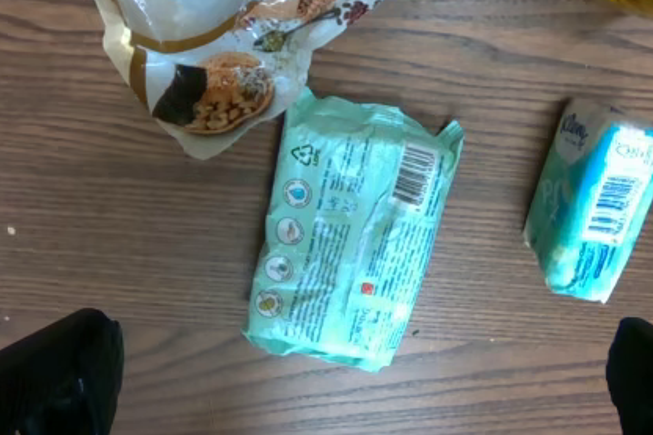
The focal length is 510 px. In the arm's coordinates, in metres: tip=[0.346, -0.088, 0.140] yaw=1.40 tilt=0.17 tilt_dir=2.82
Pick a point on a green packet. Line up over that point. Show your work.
Green packet: at (364, 168)
Where the gripper would land: (351, 155)
Offset right in the image ≈ 0.005 m
Offset up in the image ≈ -0.005 m
Image right, in the arm's axes = (cos(yaw), sin(yaw)) = (cos(1.40), sin(1.40)) = (0.170, 0.985)
Image up, in the arm's axes = (-sin(yaw), cos(yaw)) = (-0.985, 0.170)
Move = offset right × image right + offset up × image up = 0.005 × (0.170, 0.985) + (-0.005) × (-0.985, 0.170) = (0.006, 0.004) m
Target = tip + move = (0.346, -0.088) + (0.006, 0.004) = (0.352, -0.084) m
Length of the move = √(0.006² + 0.004²) = 0.007 m
Already lined up (within 0.02 m)? 0.007 < 0.02, so yes
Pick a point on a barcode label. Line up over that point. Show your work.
Barcode label: at (416, 173)
Where the gripper would land: (351, 155)
Offset right in the image ≈ 0.028 m
Offset up in the image ≈ -0.007 m
Image right, in the arm's axes = (cos(yaw), sin(yaw)) = (cos(1.40), sin(1.40)) = (0.170, 0.985)
Image up, in the arm's axes = (-sin(yaw), cos(yaw)) = (-0.985, 0.170)
Move = offset right × image right + offset up × image up = 0.028 × (0.170, 0.985) + (-0.007) × (-0.985, 0.170) = (0.012, 0.026) m
Target = tip + move = (0.346, -0.088) + (0.012, 0.026) = (0.358, -0.062) m
Length of the move = √(0.012² + 0.026²) = 0.029 m
Already lined up (within 0.02 m)? 0.029 ≥ 0.02, so no
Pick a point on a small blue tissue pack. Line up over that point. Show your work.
Small blue tissue pack: at (612, 151)
Where the gripper would land: (351, 155)
Offset right in the image ≈ 0.096 m
Offset up in the image ≈ 0.010 m
Image right, in the arm's axes = (cos(yaw), sin(yaw)) = (cos(1.40), sin(1.40)) = (0.170, 0.985)
Image up, in the arm's axes = (-sin(yaw), cos(yaw)) = (-0.985, 0.170)
Move = offset right × image right + offset up × image up = 0.096 × (0.170, 0.985) + 0.010 × (-0.985, 0.170) = (0.006, 0.096) m
Target = tip + move = (0.346, -0.088) + (0.006, 0.096) = (0.352, 0.008) m
Length of the move = √(0.006² + 0.096²) = 0.096 m
Already lined up (within 0.02 m)? 0.096 ≥ 0.02, so no
